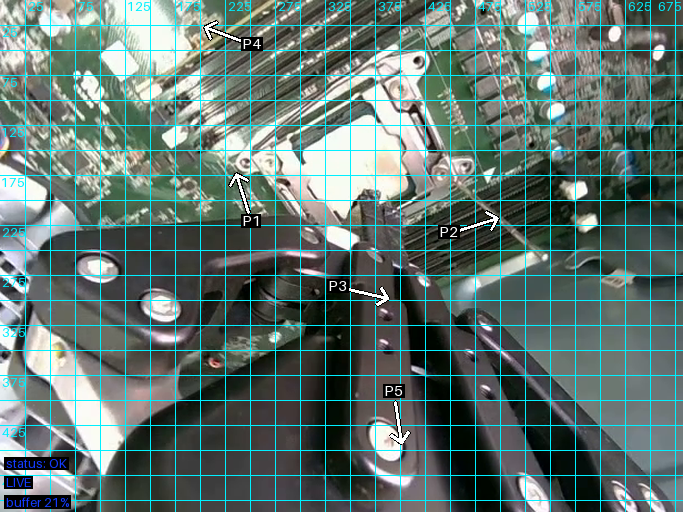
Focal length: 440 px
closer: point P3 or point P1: point P3
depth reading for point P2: 225 mm
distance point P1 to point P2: 134 mm
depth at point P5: 63 mm
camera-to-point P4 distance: 186 mm
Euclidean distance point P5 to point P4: 188 mm
